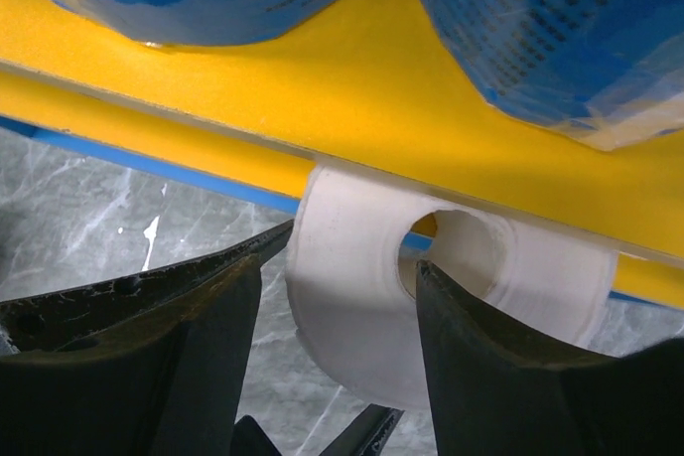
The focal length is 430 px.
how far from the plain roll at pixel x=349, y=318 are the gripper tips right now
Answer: 0.7 inches
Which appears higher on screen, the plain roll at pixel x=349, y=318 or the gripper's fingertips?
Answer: the gripper's fingertips
